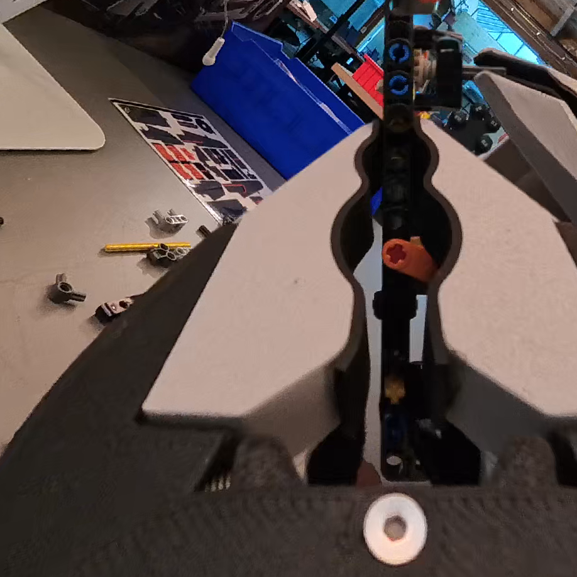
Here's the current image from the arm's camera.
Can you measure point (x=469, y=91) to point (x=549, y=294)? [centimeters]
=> 395.4
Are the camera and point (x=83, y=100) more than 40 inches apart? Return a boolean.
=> False
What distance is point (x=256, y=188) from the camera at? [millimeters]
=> 570
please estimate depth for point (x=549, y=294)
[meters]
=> 0.075
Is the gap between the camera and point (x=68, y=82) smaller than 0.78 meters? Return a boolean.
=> True
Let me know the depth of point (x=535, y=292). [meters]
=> 0.075
